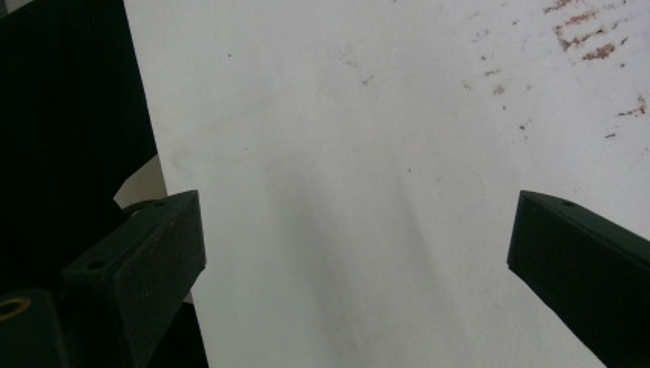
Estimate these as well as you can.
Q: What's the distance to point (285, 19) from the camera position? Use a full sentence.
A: From the lens, point (285, 19) is about 19.2 centimeters away.
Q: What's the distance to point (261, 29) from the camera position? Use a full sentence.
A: From the lens, point (261, 29) is about 19.3 centimeters away.
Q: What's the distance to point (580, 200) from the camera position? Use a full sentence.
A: From the lens, point (580, 200) is about 16.0 centimeters away.
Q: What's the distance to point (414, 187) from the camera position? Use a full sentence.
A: From the lens, point (414, 187) is about 16.9 centimeters away.
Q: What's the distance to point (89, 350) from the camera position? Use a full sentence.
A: From the lens, point (89, 350) is about 6.0 centimeters away.
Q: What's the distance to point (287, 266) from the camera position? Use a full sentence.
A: From the lens, point (287, 266) is about 17.0 centimeters away.
